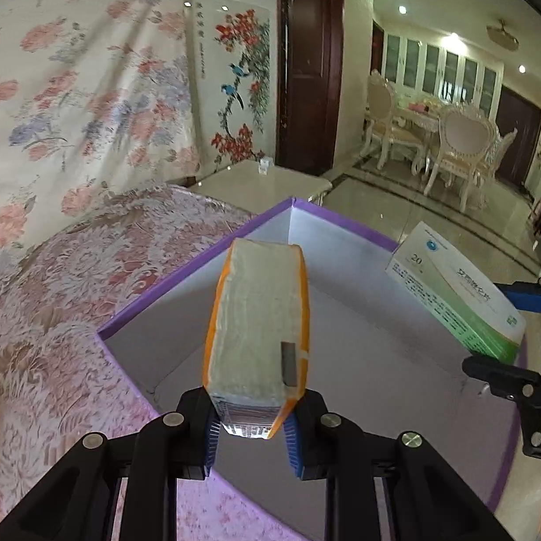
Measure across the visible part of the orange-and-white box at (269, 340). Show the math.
True span ≈ 2.6 cm
Edge pixels: (206, 334), (309, 344)
Apparent span = √((309 - 206)² + (344 - 334)²) = 103 px
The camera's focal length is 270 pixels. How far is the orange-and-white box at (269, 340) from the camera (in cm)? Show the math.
Distance = focal length · true span / apparent span = 270 · 2.6 / 103 = 6.8 cm
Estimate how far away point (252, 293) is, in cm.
7.3
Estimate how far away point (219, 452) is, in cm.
21.3
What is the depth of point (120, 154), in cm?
67.9
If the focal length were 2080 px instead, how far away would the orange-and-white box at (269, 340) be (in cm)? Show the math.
Distance = focal length · true span / apparent span = 2080 · 2.6 / 103 = 52.5 cm
